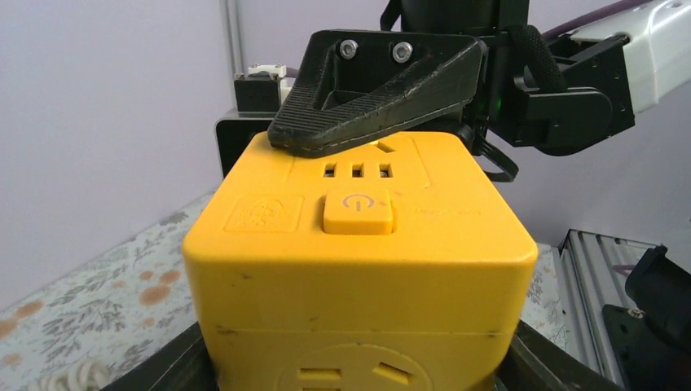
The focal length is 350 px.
camera-to-surface at (350,344) distance ... 6.3 cm
camera-to-surface at (139,328) distance ... 44.9 cm
camera-to-surface at (244,262) distance ... 5.5 cm
camera-to-surface at (37,126) distance ... 46.6 cm
camera-to-surface at (219,72) distance ... 75.2 cm
camera-to-surface at (225,123) distance ... 17.9 cm
